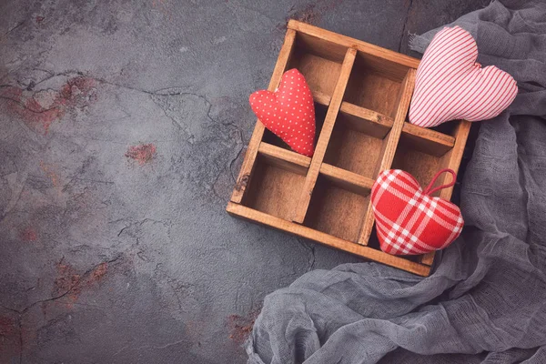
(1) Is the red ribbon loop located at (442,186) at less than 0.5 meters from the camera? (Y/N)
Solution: N
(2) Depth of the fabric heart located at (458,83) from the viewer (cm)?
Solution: 79.2 centimeters
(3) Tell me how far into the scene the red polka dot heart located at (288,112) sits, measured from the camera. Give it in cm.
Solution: 79.7 centimeters
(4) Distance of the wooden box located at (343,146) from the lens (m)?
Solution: 0.863 meters
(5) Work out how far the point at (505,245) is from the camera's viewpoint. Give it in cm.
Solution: 78.8 centimeters
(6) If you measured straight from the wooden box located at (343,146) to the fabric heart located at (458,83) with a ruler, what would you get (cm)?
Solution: 15.0 centimeters
